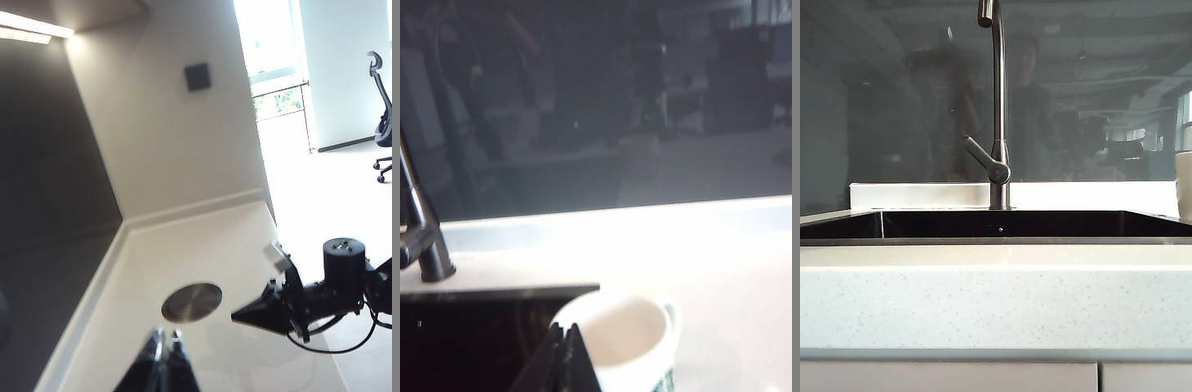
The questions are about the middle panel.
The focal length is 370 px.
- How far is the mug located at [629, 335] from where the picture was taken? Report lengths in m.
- 0.286m
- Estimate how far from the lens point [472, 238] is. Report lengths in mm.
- 594mm
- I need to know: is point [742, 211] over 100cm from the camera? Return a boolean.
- False
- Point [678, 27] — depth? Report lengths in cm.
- 45.7cm
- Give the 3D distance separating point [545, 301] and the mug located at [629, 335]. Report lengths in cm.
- 18.9cm
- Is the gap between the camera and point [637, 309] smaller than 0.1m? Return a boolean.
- False
